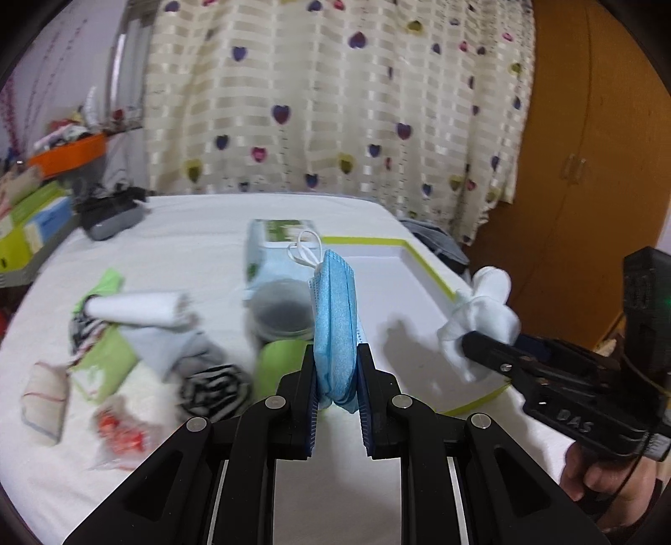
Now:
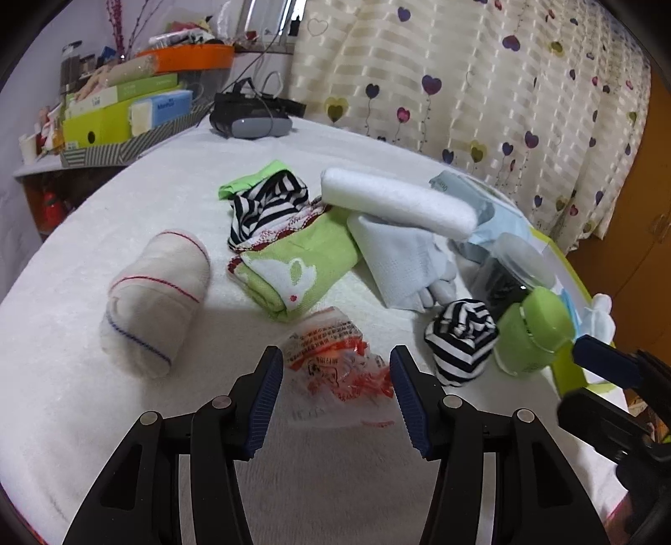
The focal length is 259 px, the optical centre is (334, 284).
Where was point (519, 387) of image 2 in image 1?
hidden
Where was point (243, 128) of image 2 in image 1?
[100, 231]
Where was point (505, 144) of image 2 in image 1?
[372, 146]
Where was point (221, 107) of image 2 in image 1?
[83, 216]
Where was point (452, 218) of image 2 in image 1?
[155, 315]
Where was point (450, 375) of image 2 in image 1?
hidden
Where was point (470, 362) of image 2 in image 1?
hidden
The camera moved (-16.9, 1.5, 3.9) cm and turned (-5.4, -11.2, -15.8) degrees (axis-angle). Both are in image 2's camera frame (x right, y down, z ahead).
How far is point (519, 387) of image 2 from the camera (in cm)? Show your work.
Match in image 1: hidden, so can't triangulate
Estimated depth: about 15.5 cm
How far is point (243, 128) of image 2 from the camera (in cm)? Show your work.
Match in image 1: (100, 231)
Lens distortion: too large to triangulate
Estimated depth: about 34.1 cm
